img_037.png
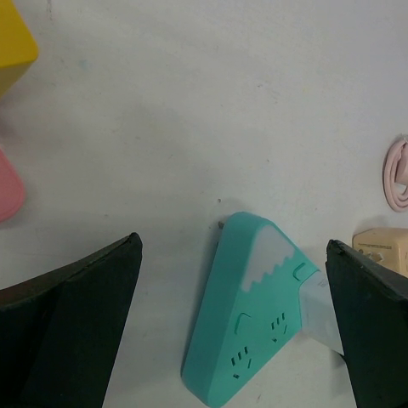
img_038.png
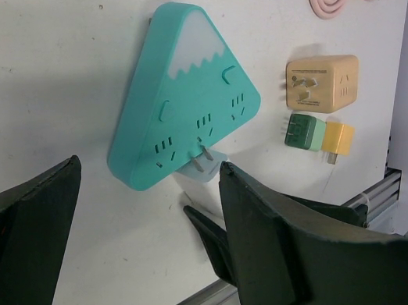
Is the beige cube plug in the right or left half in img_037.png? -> right
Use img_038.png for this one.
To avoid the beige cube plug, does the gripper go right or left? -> left
